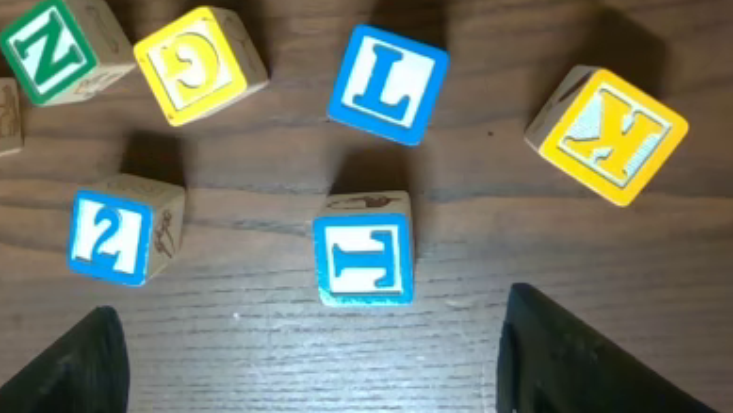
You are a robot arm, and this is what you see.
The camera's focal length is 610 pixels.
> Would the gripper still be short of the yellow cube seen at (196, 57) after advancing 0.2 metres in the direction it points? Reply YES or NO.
NO
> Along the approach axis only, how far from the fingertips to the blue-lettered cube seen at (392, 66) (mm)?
roughly 103 millimetres
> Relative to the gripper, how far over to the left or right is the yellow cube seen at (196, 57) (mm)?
33 millimetres to the left
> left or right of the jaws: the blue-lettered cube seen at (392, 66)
right
